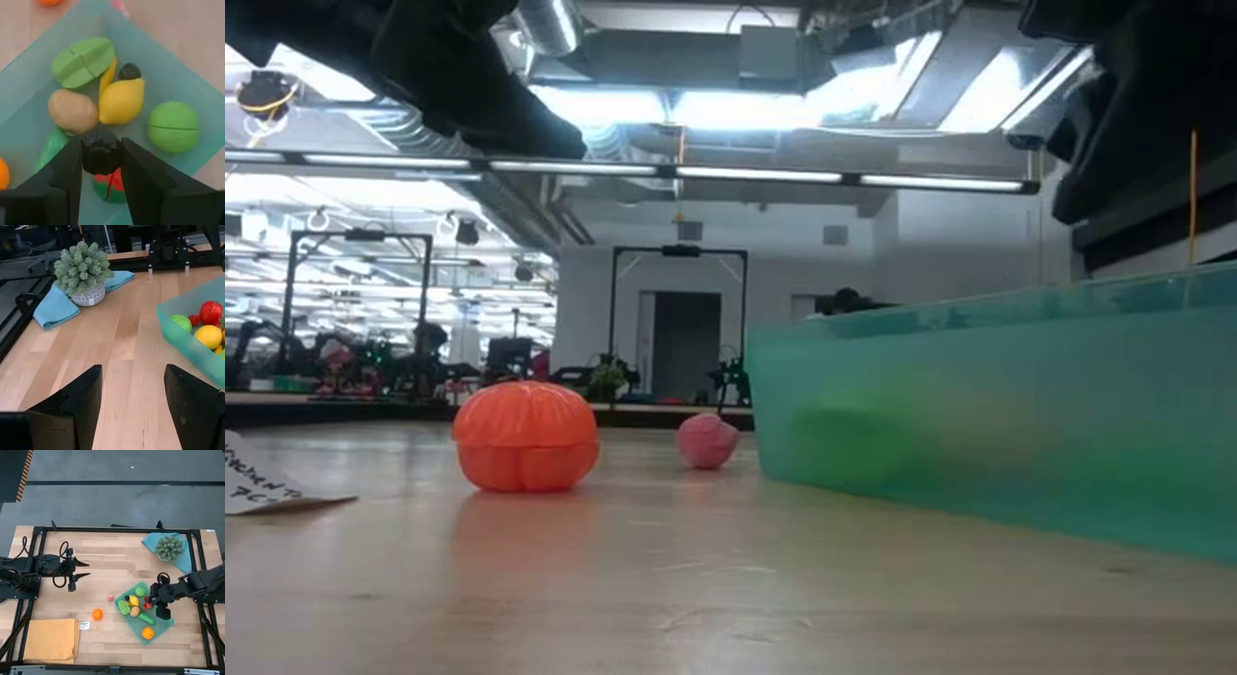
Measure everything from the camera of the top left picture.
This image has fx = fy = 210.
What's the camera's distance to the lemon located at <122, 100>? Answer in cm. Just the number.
20.6
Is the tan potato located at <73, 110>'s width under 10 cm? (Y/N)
Y
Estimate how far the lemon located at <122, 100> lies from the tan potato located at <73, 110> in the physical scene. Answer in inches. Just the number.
2.0
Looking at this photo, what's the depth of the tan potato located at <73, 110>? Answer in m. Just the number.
0.214
